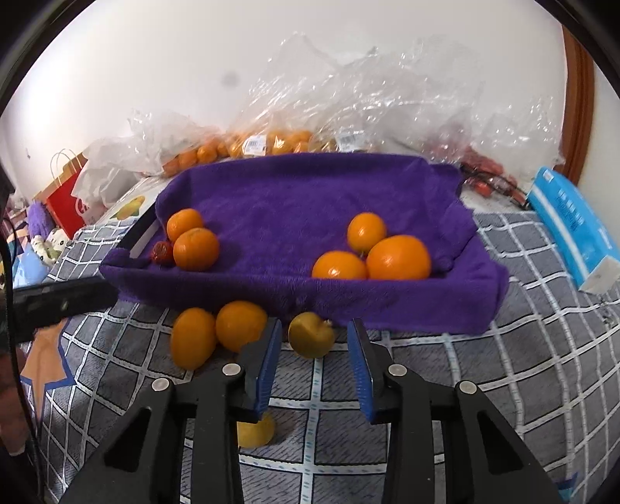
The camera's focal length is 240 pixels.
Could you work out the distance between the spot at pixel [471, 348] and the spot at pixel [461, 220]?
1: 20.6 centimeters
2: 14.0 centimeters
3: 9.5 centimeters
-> 3
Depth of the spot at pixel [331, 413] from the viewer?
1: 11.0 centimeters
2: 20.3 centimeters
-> 1
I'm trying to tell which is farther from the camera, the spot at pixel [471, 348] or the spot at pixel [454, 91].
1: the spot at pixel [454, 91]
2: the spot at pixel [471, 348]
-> 1
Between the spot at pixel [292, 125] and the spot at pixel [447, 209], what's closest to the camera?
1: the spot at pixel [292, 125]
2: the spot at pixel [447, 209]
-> 2
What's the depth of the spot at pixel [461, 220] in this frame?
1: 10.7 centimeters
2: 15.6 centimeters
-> 2
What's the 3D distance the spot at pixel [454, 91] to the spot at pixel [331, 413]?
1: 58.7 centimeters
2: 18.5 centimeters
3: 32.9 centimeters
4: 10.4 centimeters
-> 3
